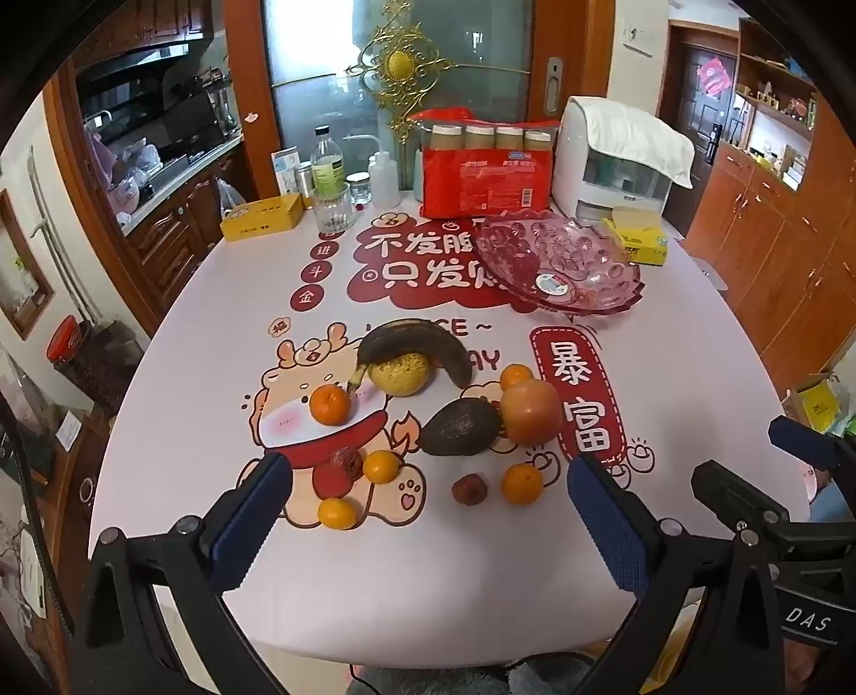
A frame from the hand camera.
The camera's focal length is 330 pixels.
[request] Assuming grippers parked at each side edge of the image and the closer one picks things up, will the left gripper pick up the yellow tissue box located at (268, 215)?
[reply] yes
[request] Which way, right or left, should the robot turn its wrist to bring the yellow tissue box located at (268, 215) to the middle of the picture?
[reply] left
